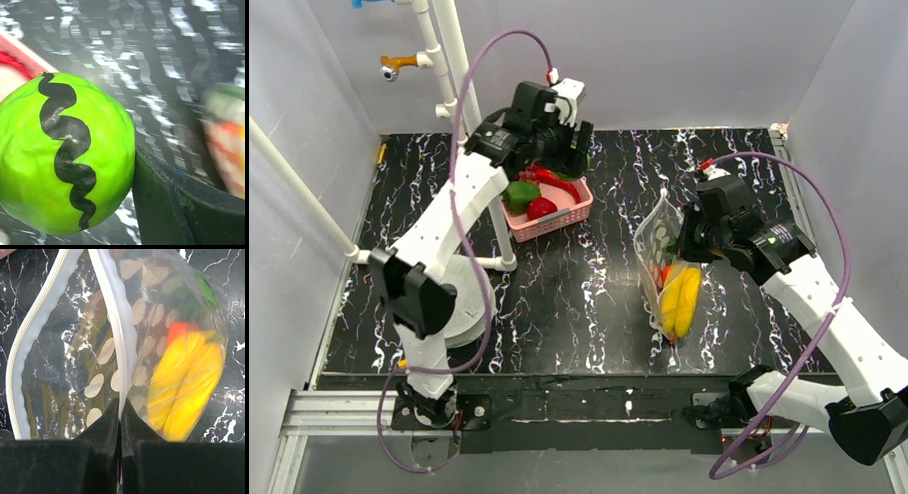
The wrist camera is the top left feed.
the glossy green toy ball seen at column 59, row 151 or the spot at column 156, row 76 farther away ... the spot at column 156, row 76
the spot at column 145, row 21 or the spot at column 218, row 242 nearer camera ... the spot at column 218, row 242
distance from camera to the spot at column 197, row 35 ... 466 millimetres
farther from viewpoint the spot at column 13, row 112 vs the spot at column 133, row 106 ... the spot at column 133, row 106
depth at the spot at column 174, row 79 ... 454 millimetres
